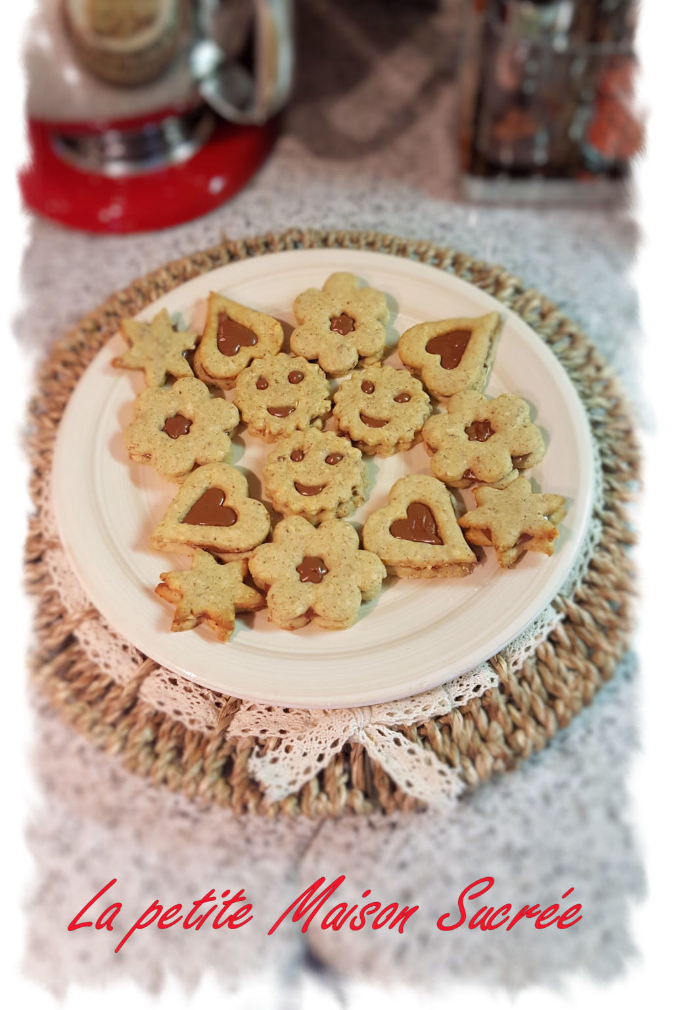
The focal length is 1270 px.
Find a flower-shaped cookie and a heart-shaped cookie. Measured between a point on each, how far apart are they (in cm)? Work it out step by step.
Flower-shaped cookie: pixel (316, 574), depth ≈ 64.0 cm
Heart-shaped cookie: pixel (213, 515), depth ≈ 65.8 cm
Difference across the image ≈ 6.1 cm
Depth difference = 65.8 − 64.0 = 1.8 cm
Distance = √(difference across the image² + depth difference²) = √(6.1² + 1.8²) = 6.4 cm
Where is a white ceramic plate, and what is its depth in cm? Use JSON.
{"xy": [403, 609], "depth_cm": 64.0}
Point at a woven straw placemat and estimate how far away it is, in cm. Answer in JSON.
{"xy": [445, 735], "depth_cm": 66.2}
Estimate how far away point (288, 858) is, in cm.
68.6
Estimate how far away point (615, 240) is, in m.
0.918
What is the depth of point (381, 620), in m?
0.637
